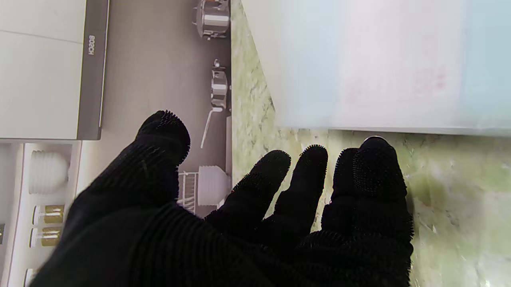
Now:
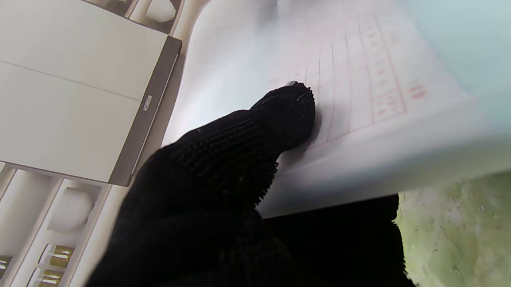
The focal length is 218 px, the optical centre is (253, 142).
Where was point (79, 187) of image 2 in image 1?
[47, 149]
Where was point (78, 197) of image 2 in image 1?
[49, 158]
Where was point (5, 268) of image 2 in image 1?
[2, 234]
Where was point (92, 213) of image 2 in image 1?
[70, 170]
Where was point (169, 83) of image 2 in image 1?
[111, 17]
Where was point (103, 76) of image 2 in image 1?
[27, 18]
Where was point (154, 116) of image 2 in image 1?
[105, 60]
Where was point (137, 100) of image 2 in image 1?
[78, 43]
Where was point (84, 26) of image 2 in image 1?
out of view
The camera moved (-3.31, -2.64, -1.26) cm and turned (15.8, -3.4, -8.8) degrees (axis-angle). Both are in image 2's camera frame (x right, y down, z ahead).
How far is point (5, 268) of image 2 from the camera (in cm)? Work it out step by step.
In image 1: (2, 234)
Lens distortion: too large to triangulate
Depth ≈ 45.9 cm
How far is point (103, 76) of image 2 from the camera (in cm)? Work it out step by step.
In image 1: (27, 18)
Lens distortion: too large to triangulate
Depth ≈ 58.4 cm
